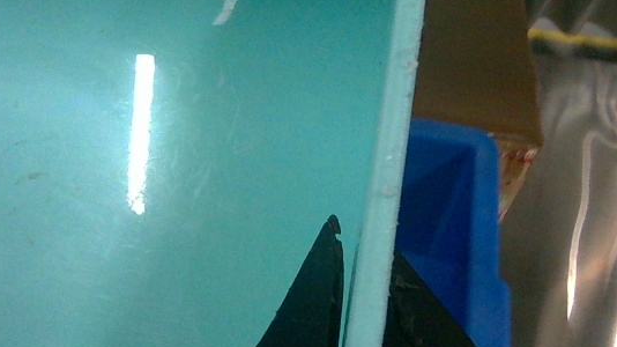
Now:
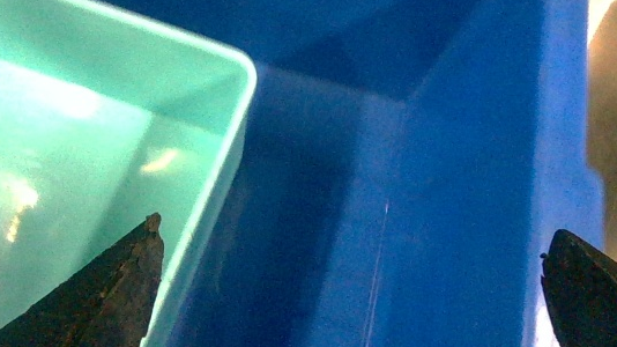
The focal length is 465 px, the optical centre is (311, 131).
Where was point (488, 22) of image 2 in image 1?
[454, 200]
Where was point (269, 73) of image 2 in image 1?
hidden
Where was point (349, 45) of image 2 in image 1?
hidden
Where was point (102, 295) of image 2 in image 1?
on the gripper
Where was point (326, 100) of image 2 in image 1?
hidden
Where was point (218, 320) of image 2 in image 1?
out of view
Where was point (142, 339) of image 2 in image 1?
on the gripper
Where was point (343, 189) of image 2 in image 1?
hidden
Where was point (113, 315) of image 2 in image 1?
on the gripper
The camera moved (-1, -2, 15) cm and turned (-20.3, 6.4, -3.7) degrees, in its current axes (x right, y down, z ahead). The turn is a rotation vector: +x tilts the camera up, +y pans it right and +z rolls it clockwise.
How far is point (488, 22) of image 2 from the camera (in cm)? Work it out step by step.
Match in image 1: (454, 200)
Lens distortion: small
Corrected for the turn = (454, 200) rotated by (20.3, -6.4, 3.7) degrees = (400, 41)
Shift in x = 400 − 488 = -88 px
Pixels from centre = 400 − 311 = 89 px
Depth = (focal length × move right − pixels from centre × move ahead) ÷ shift = (465 × (-1) − 89 × 15) ÷ (-88) = (-465 − 1335) ÷ (-88) = -1800 ÷ (-88) = 20.5 cm
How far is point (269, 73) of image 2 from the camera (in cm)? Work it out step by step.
Match in image 1: hidden, so can't triangulate
Depth ≈ 32.2 cm
